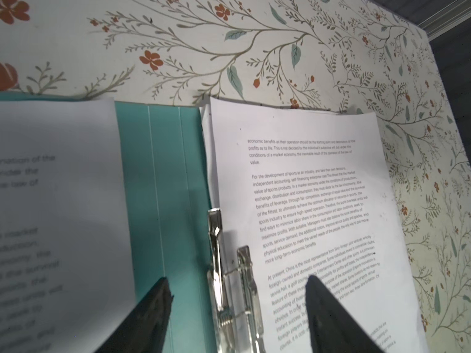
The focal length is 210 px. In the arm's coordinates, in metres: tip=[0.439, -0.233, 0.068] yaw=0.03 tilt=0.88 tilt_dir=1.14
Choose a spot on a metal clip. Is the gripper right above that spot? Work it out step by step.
Metal clip: at (219, 273)
Where the gripper would land: (200, 274)
Gap right in the picture ≈ 0.011 m
Gap up in the picture ≈ 0.001 m
Picture right, in the arm's axes = (cos(yaw), sin(yaw)) = (cos(0.03), sin(0.03)) = (1.000, 0.030)
Picture up, in the arm's axes = (-sin(yaw), cos(yaw)) = (-0.030, 1.000)
Move = gap right × picture right + gap up × picture up = 0.011 × (1.000, 0.030) + 0.001 × (-0.030, 1.000) = (0.011, 0.001) m
New position = tip + move = (0.439, -0.233) + (0.011, 0.001) = (0.450, -0.232) m
Distance to move = √(0.011² + 0.001²) = 0.011 m
Lined up (within 0.02 m)? 0.011 < 0.02, so yes
